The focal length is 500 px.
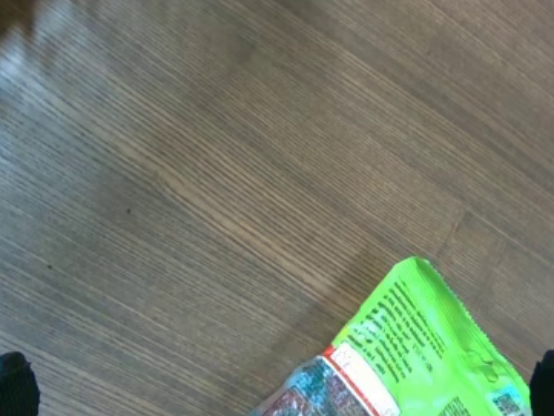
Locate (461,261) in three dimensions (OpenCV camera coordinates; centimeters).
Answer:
(11.4, 3.3, 30.5)

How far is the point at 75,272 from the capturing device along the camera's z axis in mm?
243

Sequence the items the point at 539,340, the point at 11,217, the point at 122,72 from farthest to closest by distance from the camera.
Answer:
the point at 539,340 > the point at 122,72 > the point at 11,217

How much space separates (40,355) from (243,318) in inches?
3.83

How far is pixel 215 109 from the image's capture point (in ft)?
0.90

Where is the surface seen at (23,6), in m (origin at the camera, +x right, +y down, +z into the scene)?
(-0.129, -0.102, 0.253)

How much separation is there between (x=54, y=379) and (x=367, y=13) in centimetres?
27.1

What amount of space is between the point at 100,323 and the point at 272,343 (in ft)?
0.29

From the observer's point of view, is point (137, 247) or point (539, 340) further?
point (539, 340)

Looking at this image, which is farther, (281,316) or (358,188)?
(358,188)

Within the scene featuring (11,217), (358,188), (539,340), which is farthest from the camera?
(539,340)

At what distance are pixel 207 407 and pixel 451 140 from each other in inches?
8.47

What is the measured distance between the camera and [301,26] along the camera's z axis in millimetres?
297

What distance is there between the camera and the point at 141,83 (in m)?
0.27

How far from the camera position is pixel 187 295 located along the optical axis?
0.26m

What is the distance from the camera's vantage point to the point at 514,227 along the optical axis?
320 millimetres

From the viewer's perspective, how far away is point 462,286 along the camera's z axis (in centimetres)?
30.2

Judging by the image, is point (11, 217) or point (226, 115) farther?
point (226, 115)

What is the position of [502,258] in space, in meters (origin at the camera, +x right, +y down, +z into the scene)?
(0.144, 0.032, 0.314)

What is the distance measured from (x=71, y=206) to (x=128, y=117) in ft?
0.18

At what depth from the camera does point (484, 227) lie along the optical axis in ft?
1.03

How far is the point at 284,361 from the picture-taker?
265mm

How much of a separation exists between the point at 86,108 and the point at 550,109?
30.3cm
